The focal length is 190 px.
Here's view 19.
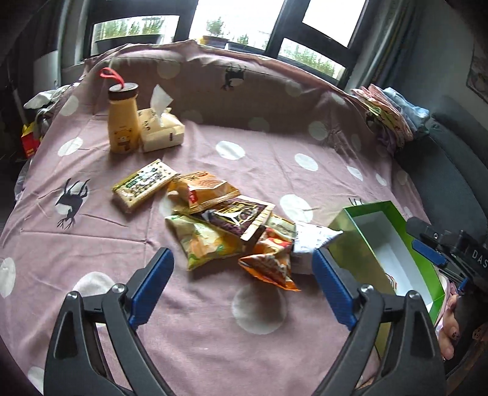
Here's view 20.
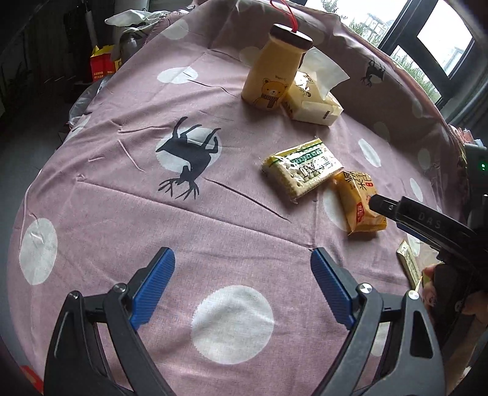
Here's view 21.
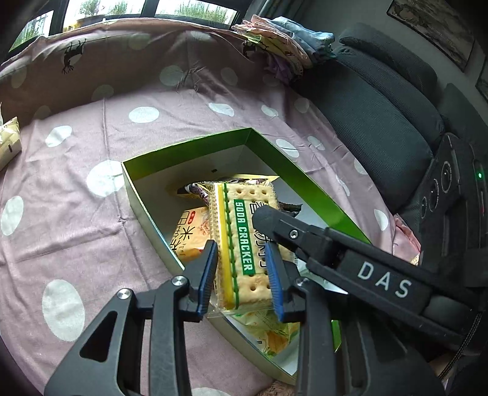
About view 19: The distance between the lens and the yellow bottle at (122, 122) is 27.3 centimetres.
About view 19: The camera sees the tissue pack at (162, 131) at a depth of 32.4 centimetres.
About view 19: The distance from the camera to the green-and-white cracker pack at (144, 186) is 25.7 centimetres.
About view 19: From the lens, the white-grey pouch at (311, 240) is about 23.2 centimetres away.
